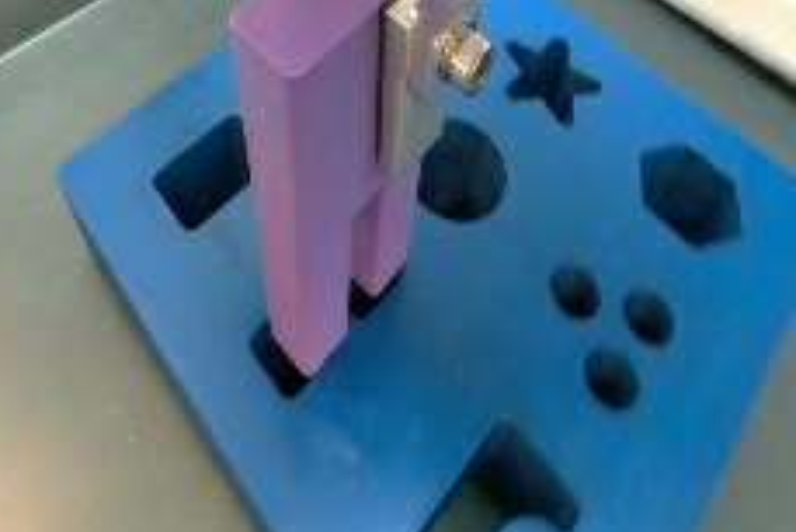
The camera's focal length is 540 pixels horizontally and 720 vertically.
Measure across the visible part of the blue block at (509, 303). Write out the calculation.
Actual size ≈ 23.8 cm
Edges: (232, 474), (756, 152)
Size in pixels = sqrt((756 - 232)^2 + (474 - 152)^2) = 615 px
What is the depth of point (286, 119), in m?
0.114
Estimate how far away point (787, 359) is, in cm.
24.9
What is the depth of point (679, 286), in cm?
20.2
